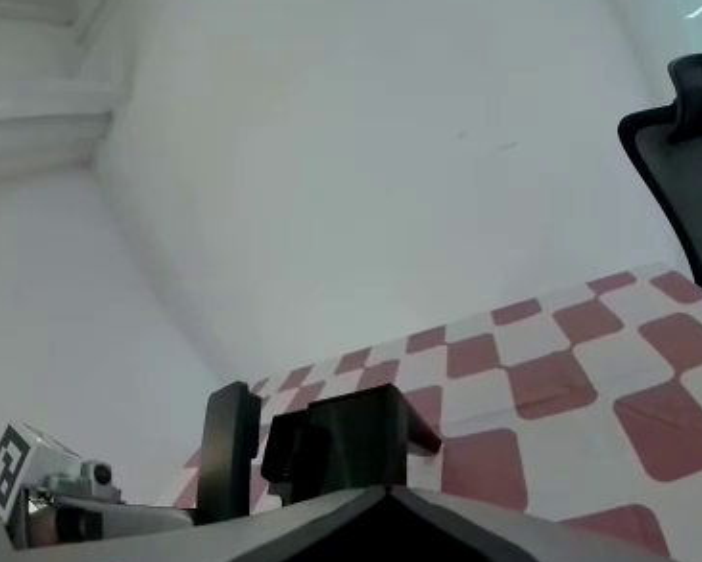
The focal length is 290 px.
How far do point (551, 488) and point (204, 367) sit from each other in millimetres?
1695

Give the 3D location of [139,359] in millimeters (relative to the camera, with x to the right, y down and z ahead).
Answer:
(-1032, 331, 1227)

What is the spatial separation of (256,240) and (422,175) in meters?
0.68

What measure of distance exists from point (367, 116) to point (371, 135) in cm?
6.3

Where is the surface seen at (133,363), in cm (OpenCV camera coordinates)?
(-104.3, 34.0, 119.4)

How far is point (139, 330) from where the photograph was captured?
1.29 metres

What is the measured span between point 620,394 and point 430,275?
2.787ft

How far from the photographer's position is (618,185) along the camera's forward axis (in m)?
0.71

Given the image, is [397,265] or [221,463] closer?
[221,463]

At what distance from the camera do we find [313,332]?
1228 mm

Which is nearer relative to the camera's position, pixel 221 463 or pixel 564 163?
pixel 221 463

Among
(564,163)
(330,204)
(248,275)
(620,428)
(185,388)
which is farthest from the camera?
(185,388)

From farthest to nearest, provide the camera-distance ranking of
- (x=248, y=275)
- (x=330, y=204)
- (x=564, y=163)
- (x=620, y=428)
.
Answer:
(x=248, y=275)
(x=330, y=204)
(x=564, y=163)
(x=620, y=428)

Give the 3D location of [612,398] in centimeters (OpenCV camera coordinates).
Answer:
(20.9, 8.5, 16.3)

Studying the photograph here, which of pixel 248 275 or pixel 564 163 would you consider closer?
pixel 564 163

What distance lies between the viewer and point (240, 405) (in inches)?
7.04

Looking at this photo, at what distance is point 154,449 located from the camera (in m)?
1.08

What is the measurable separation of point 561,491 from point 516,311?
0.906 ft

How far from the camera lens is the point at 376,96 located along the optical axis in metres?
0.88

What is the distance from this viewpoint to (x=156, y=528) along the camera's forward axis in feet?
0.40

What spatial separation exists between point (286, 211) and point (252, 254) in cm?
24.0

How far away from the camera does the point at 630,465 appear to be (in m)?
0.11

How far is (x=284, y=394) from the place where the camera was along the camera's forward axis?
508 mm
